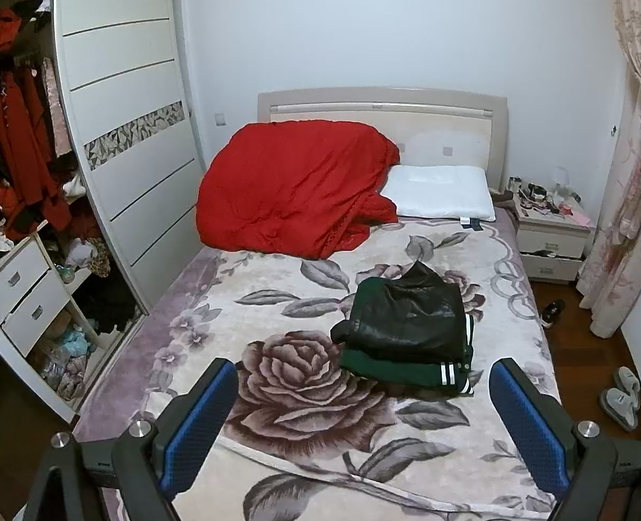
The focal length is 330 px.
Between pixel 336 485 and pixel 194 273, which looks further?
pixel 194 273

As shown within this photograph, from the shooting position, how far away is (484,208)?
54.87 inches

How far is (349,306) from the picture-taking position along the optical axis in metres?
1.080

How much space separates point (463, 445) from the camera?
0.618 m

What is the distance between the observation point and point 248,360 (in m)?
0.929

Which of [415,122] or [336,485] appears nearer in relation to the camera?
[336,485]

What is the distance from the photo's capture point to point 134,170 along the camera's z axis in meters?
1.603

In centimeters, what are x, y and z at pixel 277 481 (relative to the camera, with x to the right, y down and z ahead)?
(-11.2, 49.8, 61.8)

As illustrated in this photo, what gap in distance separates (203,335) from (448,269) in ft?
3.013

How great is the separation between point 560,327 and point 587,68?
1432 millimetres

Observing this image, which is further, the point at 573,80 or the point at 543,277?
the point at 543,277

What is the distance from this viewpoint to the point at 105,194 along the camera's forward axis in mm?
1444

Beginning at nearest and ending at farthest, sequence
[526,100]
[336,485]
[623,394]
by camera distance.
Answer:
1. [336,485]
2. [623,394]
3. [526,100]

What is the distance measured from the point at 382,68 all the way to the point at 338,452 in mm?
1685

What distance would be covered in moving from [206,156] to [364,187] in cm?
130.5

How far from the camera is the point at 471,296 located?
103.8cm

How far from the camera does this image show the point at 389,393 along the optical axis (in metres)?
0.775

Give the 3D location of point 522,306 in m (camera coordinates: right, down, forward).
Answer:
(0.692, 0.157, 0.964)

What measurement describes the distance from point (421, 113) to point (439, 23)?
51.0cm

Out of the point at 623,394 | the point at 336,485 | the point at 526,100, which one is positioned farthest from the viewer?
the point at 526,100

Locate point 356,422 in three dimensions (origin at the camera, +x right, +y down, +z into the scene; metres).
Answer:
(0.079, 0.393, 0.722)

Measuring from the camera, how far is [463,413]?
68.7 centimetres

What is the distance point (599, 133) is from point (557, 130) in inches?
11.35
